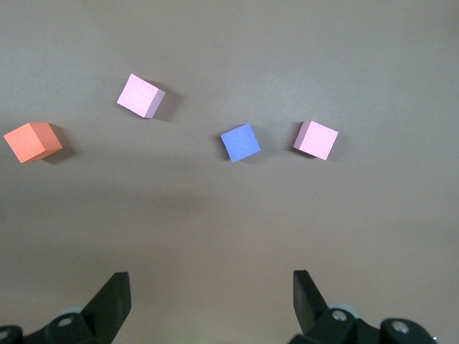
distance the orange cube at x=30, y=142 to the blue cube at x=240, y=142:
417 mm
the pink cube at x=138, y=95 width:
74 mm
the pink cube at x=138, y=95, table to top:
59 mm
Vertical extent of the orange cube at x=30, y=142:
62 mm
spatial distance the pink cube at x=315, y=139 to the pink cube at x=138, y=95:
350 mm
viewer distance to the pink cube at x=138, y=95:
529 mm
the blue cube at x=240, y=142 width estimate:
60 mm
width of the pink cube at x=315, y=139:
70 mm
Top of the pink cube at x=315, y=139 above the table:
62 mm
